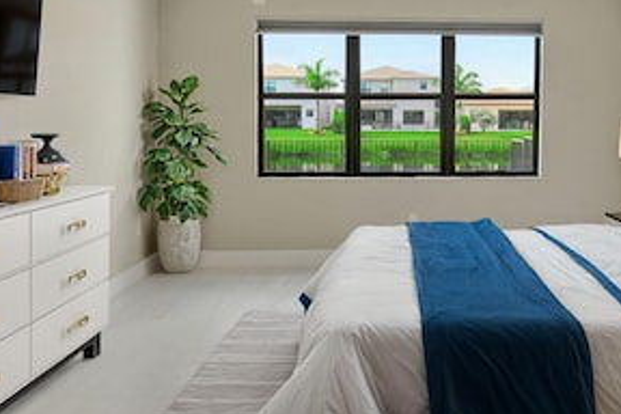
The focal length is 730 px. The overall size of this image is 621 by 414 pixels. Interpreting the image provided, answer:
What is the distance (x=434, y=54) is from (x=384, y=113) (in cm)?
64

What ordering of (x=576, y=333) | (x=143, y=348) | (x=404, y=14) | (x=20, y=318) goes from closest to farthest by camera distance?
(x=576, y=333) < (x=20, y=318) < (x=143, y=348) < (x=404, y=14)

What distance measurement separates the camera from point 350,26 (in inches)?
233

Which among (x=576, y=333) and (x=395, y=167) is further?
(x=395, y=167)

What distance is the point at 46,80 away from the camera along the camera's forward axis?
4.27m

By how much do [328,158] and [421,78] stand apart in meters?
1.03

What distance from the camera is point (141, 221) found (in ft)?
19.3

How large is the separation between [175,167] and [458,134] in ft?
7.52

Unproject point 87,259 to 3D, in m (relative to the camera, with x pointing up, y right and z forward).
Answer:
(-0.25, -1.06, 3.82)

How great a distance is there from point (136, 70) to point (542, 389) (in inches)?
169

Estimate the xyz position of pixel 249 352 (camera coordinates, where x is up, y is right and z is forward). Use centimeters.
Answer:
(-76, -30, 399)

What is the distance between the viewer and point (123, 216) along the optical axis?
18.2 ft

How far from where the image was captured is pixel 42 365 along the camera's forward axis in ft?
11.3

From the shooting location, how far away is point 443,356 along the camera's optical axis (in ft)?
7.36

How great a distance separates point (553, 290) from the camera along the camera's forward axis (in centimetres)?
263

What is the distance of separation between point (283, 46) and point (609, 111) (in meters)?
2.77

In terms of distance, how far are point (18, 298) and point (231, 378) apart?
1.01 meters

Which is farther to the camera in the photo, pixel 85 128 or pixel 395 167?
pixel 395 167

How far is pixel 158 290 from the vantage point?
216 inches

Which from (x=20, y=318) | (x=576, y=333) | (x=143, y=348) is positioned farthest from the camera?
(x=143, y=348)

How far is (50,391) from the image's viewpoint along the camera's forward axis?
3631 millimetres

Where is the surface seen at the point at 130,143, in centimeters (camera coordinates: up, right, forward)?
(47, -128, 560)
